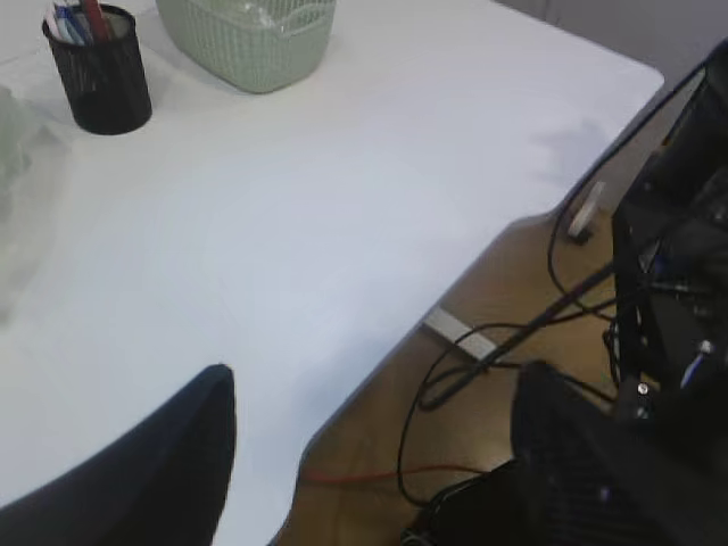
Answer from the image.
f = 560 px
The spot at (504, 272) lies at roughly 145.2 cm from the camera.
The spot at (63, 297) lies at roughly 45.0 cm from the camera.
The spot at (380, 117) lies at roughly 65.2 cm from the camera.
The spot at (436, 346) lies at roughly 127.6 cm from the camera.
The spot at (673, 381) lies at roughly 46.2 cm from the camera.
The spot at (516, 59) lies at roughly 76.9 cm from the camera.
